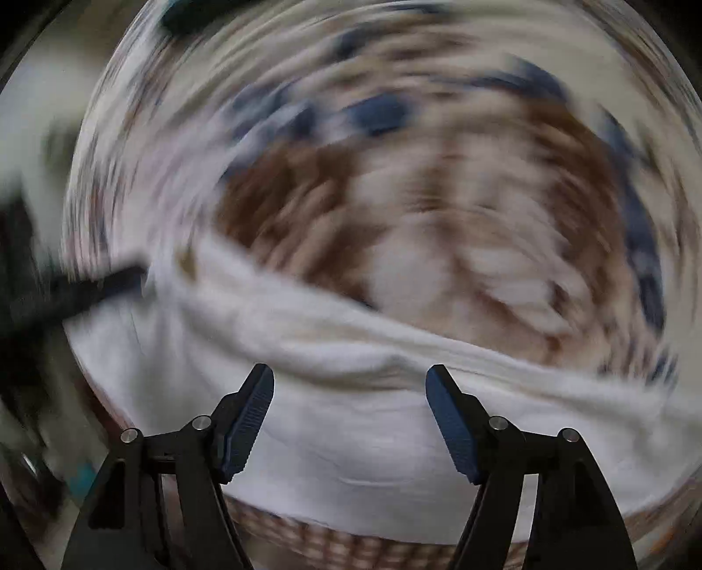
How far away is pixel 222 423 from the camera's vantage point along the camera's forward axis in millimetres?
68

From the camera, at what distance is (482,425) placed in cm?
6.7

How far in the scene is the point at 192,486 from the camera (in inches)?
1.69

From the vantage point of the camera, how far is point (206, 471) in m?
0.049

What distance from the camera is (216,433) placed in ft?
0.211

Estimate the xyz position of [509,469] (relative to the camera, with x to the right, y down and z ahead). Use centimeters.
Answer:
(3.9, 4.0, 4.7)

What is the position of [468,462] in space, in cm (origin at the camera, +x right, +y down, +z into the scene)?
(3.3, 4.4, 6.0)

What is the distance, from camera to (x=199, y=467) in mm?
49

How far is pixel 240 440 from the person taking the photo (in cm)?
7.0

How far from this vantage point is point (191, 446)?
0.057m

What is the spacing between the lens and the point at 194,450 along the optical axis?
0.056 m
